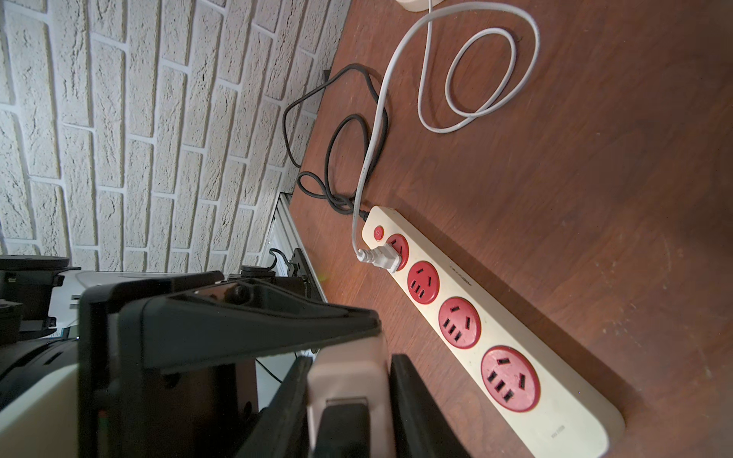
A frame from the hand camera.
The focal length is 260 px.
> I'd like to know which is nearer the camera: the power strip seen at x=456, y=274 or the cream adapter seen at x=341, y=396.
I'd say the cream adapter.
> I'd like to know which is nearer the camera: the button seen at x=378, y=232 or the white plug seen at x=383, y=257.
I'd say the white plug.
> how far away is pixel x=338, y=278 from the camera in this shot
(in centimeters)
It's roughly 41.5cm from the lens.
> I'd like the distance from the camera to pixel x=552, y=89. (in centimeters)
The camera is 18.8cm from pixel x=552, y=89.
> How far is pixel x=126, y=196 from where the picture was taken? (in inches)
About 21.6in from the camera.
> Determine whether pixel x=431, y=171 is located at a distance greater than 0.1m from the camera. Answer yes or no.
Yes.
